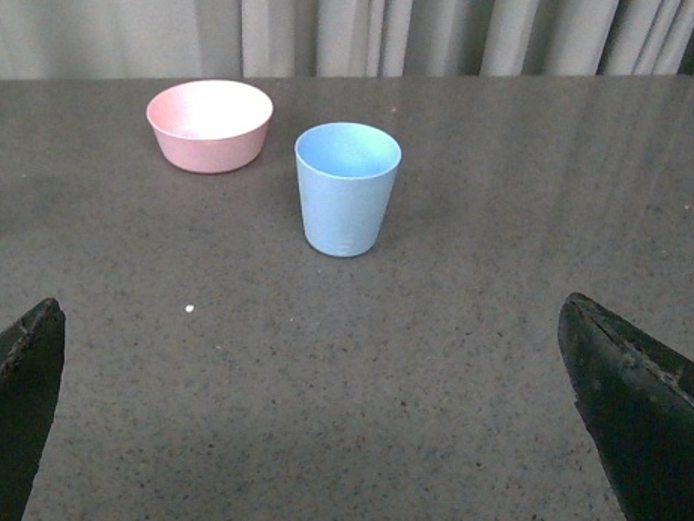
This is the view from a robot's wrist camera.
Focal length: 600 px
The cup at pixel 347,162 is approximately sixty-six millimetres in width.
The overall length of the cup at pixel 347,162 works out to one hundred three millimetres.
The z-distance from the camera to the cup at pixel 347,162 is four hundred seventy-seven millimetres.
